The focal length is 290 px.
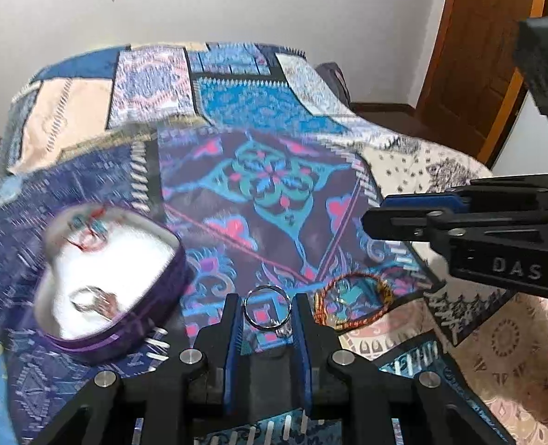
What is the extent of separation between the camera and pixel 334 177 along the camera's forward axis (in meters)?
0.249

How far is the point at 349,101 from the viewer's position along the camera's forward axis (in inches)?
56.66

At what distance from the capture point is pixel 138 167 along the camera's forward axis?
0.716ft

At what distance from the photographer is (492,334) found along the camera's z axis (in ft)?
0.503

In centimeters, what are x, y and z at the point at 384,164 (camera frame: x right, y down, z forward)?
(11.7, -6.2, 28.2)

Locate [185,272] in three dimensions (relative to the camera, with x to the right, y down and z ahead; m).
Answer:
(-0.055, 0.031, 0.168)

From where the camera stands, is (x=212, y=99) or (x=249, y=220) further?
(x=212, y=99)

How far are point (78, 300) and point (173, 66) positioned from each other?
0.571 metres

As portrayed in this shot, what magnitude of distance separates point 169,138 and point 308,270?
177 millimetres

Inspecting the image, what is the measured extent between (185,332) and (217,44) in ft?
2.418

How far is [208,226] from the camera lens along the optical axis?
0.668 ft

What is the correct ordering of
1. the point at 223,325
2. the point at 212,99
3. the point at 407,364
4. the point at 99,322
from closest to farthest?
the point at 223,325, the point at 99,322, the point at 407,364, the point at 212,99

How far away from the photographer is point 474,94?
4.351 ft

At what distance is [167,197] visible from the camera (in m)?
0.209

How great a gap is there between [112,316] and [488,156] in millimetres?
1300

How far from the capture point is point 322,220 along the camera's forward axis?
223mm

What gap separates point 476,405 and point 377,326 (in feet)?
0.320

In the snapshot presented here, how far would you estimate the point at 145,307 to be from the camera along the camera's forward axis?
0.437ft

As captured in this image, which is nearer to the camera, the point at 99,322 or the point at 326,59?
the point at 99,322

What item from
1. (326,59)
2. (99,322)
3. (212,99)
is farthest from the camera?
(326,59)

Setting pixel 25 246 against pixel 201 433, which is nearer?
pixel 201 433

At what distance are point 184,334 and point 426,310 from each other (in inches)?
6.68

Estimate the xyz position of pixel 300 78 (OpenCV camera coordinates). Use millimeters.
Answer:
(66, -353, 633)
